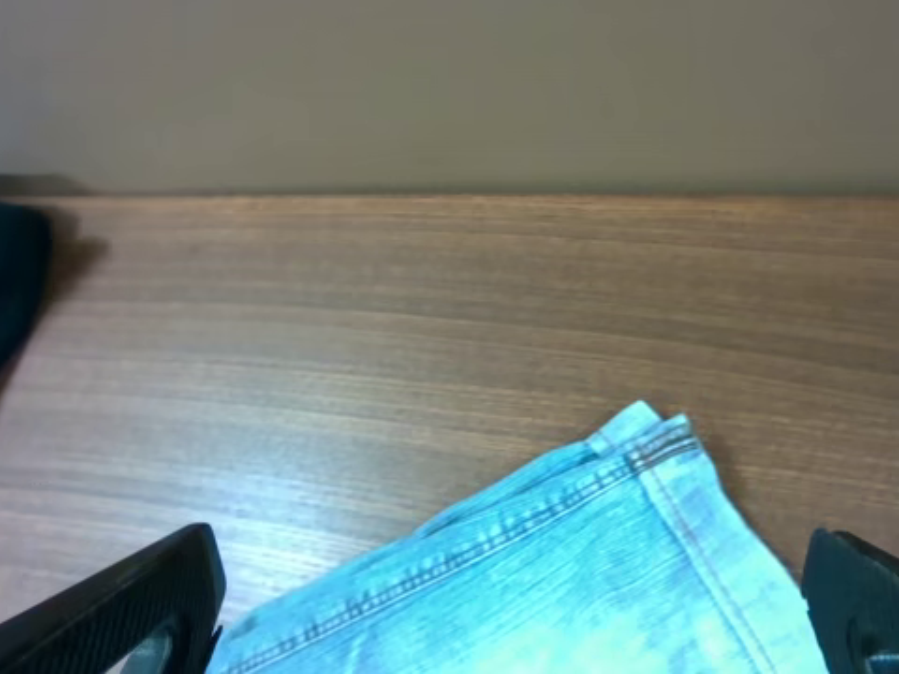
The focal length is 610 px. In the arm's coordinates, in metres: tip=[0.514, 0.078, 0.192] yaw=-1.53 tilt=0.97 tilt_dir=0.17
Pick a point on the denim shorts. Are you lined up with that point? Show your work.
Denim shorts: at (596, 570)
Going straight down, the gripper lands at: (609, 641)
Offset right in the picture ≈ -0.005 m
Offset up in the picture ≈ 0.030 m
Picture right, in the arm's axes = (cos(yaw), sin(yaw)) = (cos(-1.53), sin(-1.53)) = (0.041, -0.999)
Picture up, in the arm's axes = (-sin(yaw), cos(yaw)) = (0.999, 0.041)
Move = offset right × picture right + offset up × picture up = -0.005 × (0.041, -0.999) + 0.030 × (0.999, 0.041) = (0.030, 0.006) m
New position = tip + move = (0.514, 0.078) + (0.030, 0.006) = (0.544, 0.084) m
Distance to move = √(0.030² + 0.006²) = 0.031 m
Lined up (within 0.02 m)? 0.031 ≥ 0.02, so no
